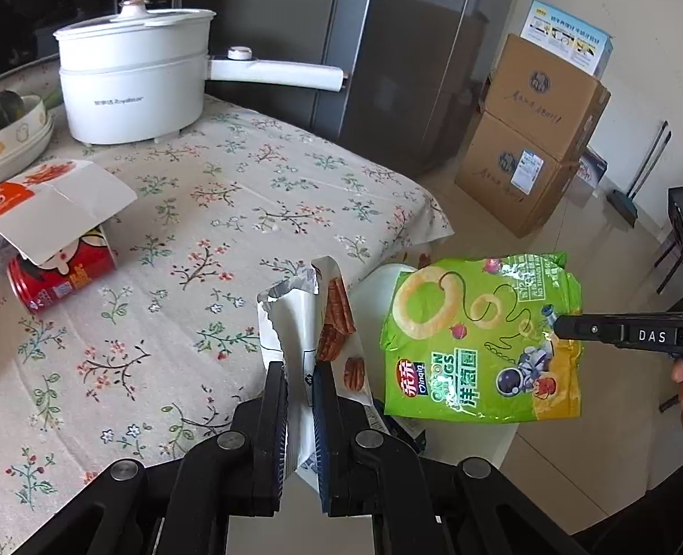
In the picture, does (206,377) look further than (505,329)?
No

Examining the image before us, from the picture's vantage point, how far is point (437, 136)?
3.501 ft

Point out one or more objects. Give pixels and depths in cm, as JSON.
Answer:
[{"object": "red can", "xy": [63, 275], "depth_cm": 19.8}, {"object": "white electric pot", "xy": [130, 77], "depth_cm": 31.9}, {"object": "torn white pecan snack packet", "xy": [306, 315], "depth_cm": 12.1}, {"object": "floral-cloth table", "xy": [198, 219], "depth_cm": 32.1}, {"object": "torn carton", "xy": [51, 202], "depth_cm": 19.8}, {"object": "fridge", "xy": [402, 15], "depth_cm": 52.9}]

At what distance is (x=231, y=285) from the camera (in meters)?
0.27

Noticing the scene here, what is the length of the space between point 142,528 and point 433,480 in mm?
65

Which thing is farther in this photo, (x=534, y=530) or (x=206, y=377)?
(x=206, y=377)

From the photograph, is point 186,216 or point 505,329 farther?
point 186,216

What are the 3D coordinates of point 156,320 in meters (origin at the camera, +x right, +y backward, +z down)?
(-0.138, -0.234, 0.033)

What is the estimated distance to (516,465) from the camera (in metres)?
0.55

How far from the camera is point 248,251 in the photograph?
0.30m

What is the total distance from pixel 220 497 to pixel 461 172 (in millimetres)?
1320

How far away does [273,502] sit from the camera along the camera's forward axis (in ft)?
0.20

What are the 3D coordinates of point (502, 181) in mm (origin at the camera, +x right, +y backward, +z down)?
(567, -1087, -332)

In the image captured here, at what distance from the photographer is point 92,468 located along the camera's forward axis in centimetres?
14.8

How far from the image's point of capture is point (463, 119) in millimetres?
1175

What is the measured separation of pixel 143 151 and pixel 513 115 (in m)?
1.07

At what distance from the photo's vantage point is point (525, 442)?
0.59 metres

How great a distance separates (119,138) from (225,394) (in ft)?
1.27
